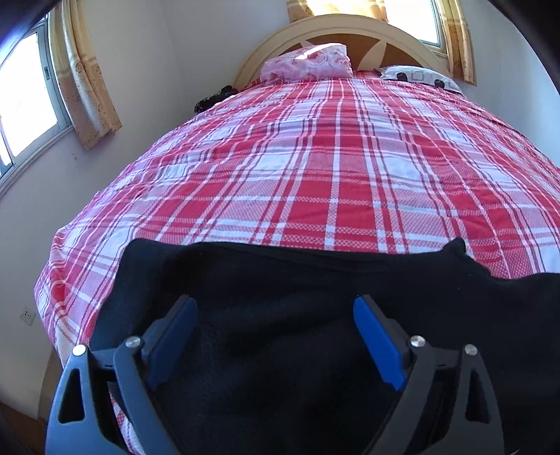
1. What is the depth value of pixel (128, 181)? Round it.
13 inches
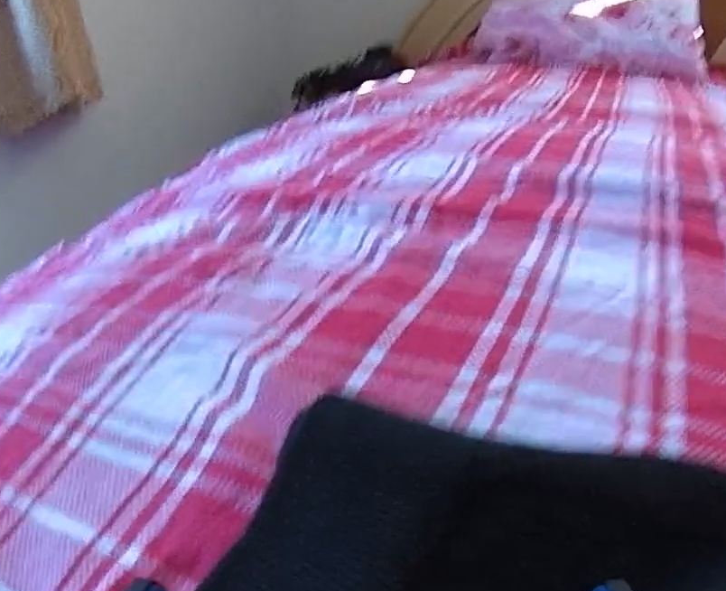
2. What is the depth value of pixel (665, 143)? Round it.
19 inches
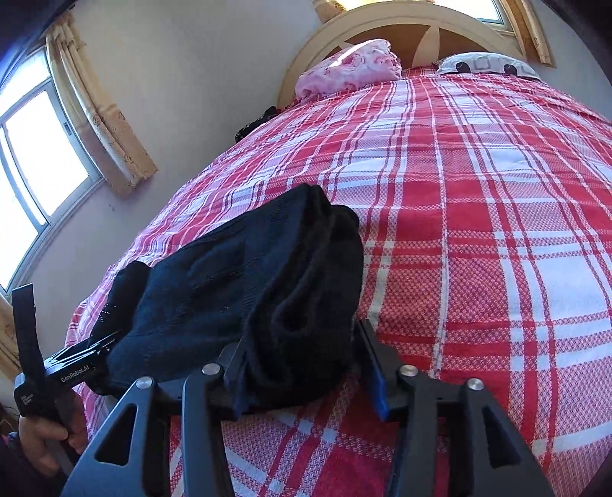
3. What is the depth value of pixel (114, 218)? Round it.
37 inches
